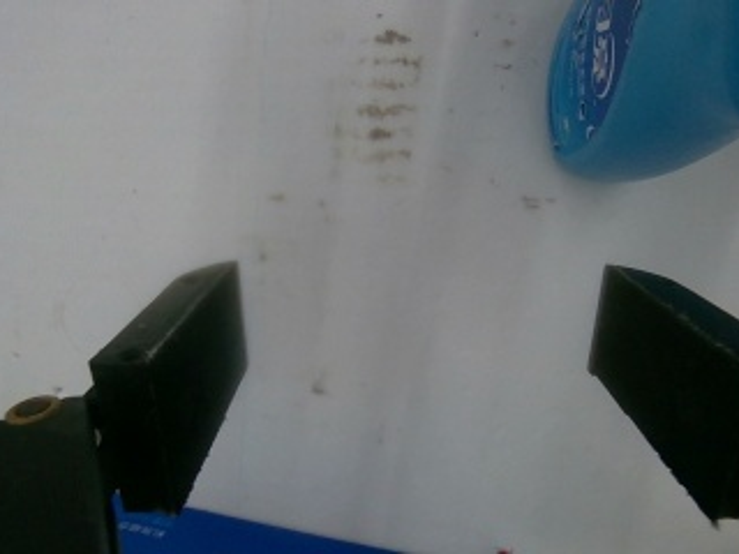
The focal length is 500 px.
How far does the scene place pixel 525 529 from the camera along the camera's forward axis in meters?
0.26

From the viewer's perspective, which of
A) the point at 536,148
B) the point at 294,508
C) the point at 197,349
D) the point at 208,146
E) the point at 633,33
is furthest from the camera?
the point at 294,508

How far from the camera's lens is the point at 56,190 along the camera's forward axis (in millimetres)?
271

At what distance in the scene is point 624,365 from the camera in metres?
0.09

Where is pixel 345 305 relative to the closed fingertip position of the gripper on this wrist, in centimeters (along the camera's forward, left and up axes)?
(14.5, 2.2, -0.7)

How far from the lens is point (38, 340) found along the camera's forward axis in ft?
0.93

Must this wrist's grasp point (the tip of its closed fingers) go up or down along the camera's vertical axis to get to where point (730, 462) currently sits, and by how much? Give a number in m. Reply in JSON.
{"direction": "down", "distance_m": 0.017}

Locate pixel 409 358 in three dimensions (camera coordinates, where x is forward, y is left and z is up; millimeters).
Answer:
(258, -21, -42)

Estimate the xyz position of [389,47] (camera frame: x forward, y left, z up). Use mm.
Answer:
(240, -9, 110)

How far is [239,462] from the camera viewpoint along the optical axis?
0.912ft

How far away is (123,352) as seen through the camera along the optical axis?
0.239 ft

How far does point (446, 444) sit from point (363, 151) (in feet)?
0.51

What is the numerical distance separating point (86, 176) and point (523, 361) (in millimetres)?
249

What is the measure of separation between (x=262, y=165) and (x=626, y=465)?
0.24 metres

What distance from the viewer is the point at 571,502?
0.843 ft

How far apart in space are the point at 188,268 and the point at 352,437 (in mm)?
126

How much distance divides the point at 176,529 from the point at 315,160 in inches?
8.24

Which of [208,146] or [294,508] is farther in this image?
[294,508]

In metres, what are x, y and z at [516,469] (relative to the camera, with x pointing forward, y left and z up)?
(0.258, -0.076, -0.100)

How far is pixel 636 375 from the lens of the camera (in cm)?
8.6

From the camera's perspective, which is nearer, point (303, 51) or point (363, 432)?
point (303, 51)

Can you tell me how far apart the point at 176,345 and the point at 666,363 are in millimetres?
77

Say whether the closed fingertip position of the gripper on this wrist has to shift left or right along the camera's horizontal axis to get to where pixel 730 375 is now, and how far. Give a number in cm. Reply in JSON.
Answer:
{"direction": "right", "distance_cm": 3.8}

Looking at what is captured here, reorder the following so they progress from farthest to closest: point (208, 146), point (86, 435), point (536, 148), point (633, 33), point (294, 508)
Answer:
point (294, 508), point (208, 146), point (536, 148), point (633, 33), point (86, 435)

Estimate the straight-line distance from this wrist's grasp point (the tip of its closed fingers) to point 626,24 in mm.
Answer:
105

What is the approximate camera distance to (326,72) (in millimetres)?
245
